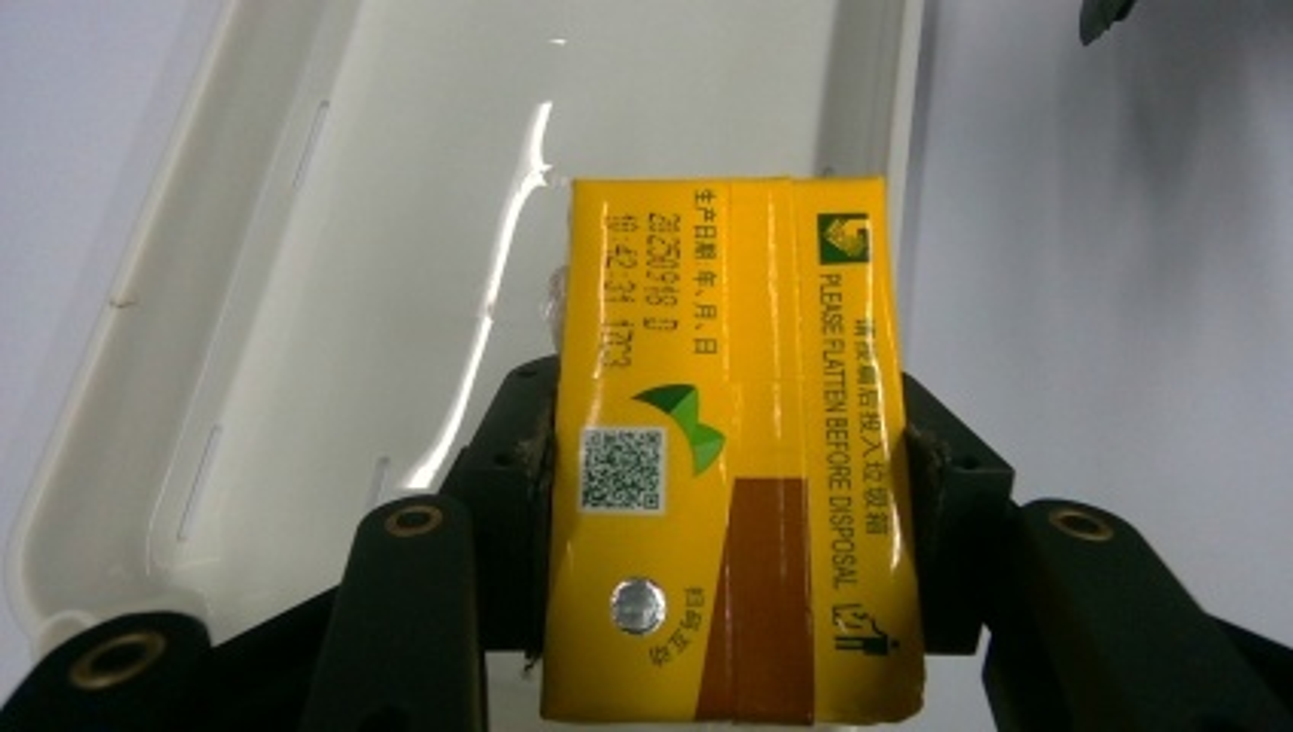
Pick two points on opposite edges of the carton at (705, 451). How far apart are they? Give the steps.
Physical size ≈ 4.2 cm
Opposite edges: (556, 451), (907, 451)
Apparent size = 907 - 556 = 351 px
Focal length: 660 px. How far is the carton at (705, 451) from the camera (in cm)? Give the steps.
Distance from the camera = focal length · physical size / apparent size = 660 · 4.2 / 351 = 7.9 cm
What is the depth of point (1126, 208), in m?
0.209
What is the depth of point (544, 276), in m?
0.211
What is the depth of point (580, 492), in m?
0.078
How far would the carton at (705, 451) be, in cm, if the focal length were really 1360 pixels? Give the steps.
Distance from the camera = focal length · physical size / apparent size = 1360 · 4.2 / 351 = 16.3 cm
